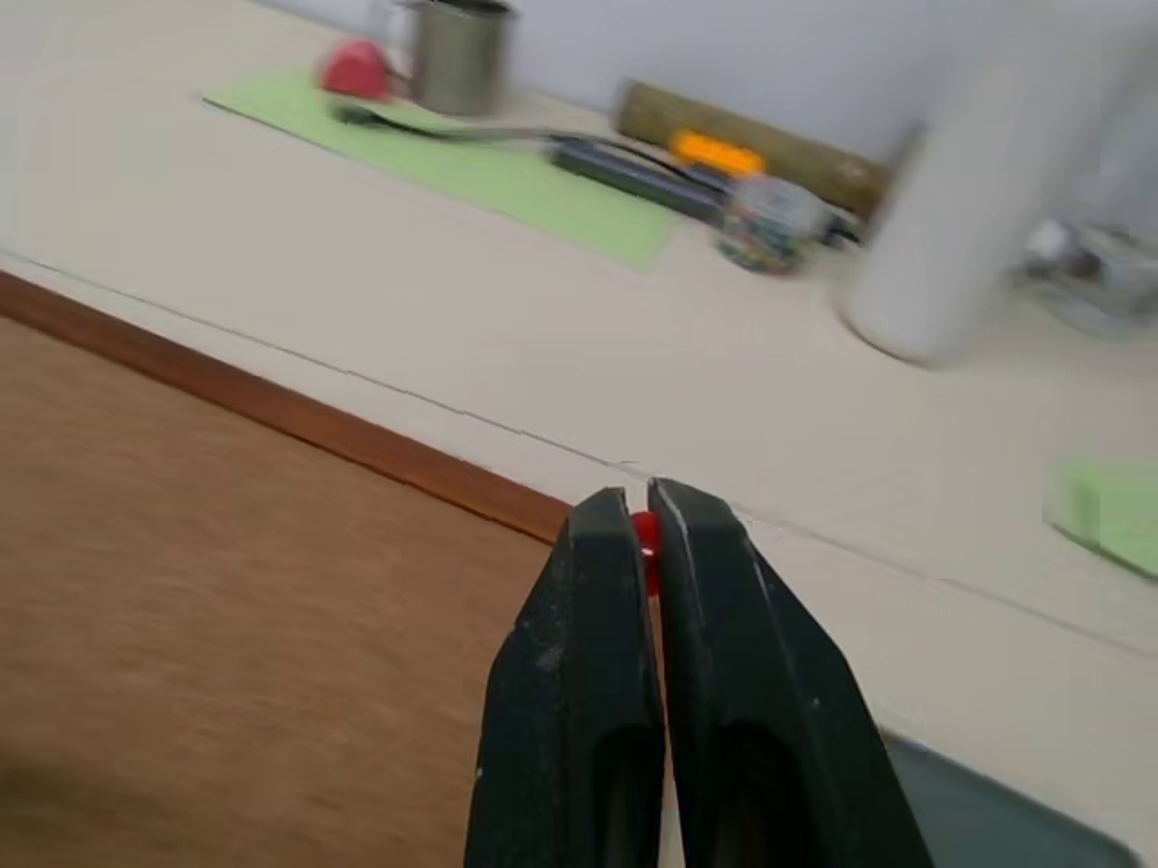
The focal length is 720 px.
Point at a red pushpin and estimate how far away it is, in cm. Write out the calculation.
Position in the image: (355, 71)
Edges: (324, 64), (389, 72)
Size in pixels = √((389 - 324)² + (72 - 64)²) = 65 px
True size ≈ 4.4 cm
Distance from the camera = focal length · true size / size in pixels = 720 · 4.4 / 65 = 48.7 cm
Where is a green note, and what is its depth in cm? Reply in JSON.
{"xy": [512, 181], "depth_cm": 45.5}
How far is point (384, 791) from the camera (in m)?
0.16
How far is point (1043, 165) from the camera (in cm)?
32.0
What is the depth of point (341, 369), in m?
0.28
